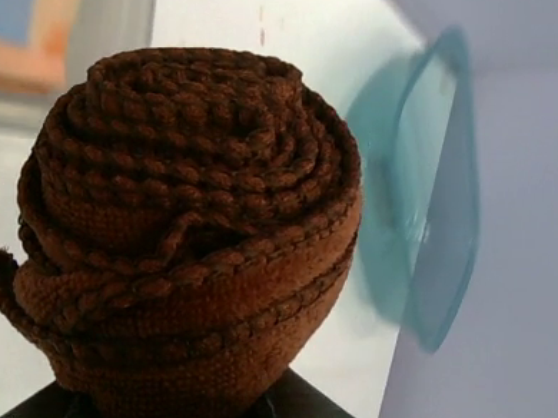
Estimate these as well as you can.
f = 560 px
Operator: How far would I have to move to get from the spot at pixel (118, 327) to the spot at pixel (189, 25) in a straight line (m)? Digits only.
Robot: 0.382
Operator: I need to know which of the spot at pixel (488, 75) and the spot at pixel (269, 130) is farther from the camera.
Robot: spot at pixel (488, 75)
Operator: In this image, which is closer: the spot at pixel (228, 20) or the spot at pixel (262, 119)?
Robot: spot at pixel (262, 119)
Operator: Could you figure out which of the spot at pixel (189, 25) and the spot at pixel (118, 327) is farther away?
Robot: spot at pixel (189, 25)
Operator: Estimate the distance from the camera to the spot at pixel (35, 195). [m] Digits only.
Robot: 0.090
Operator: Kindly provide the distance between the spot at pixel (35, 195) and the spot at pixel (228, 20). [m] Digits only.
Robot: 0.396
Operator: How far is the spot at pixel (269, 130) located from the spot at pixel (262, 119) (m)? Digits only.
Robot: 0.003
